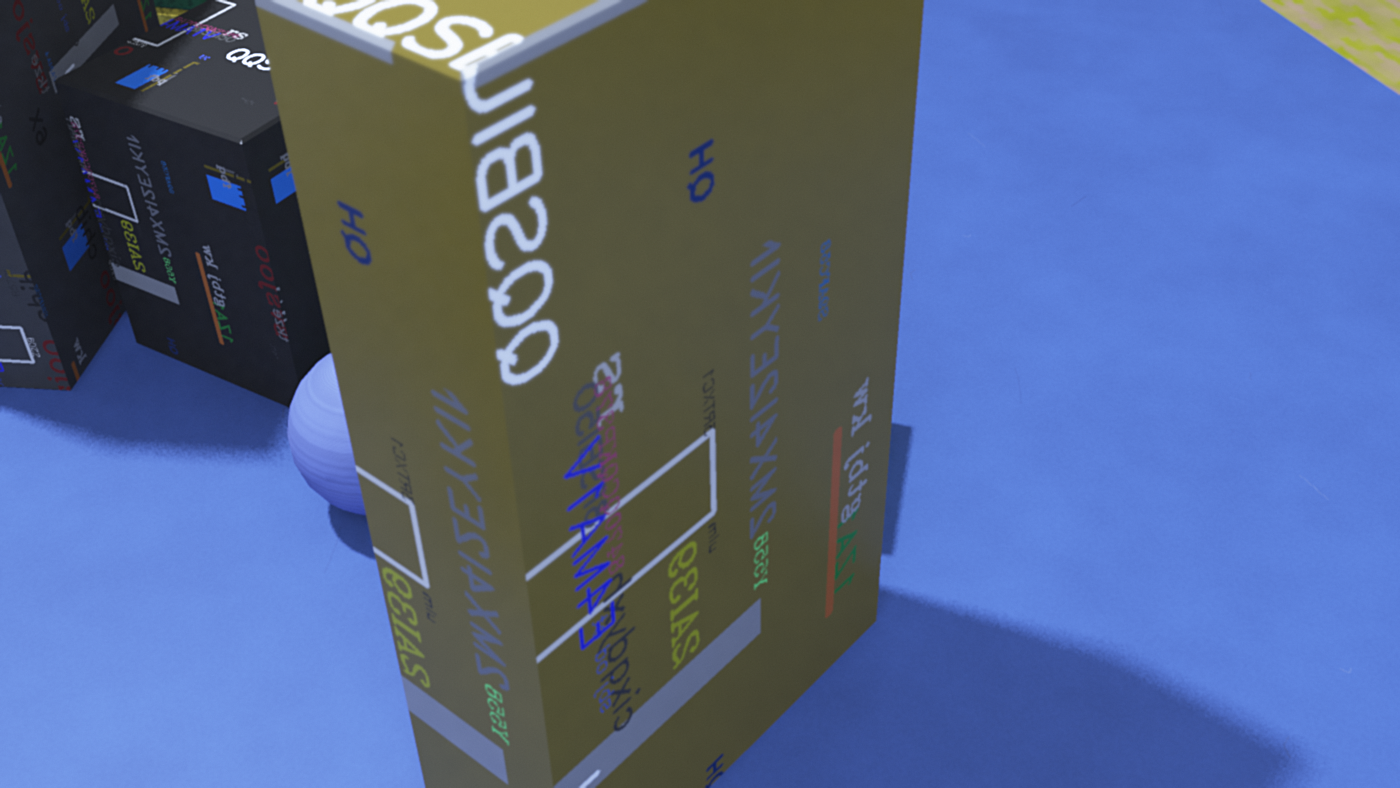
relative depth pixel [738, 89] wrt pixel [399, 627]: -46 mm.
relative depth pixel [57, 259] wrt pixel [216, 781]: 85 mm.
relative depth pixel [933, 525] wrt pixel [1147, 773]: 54 mm.
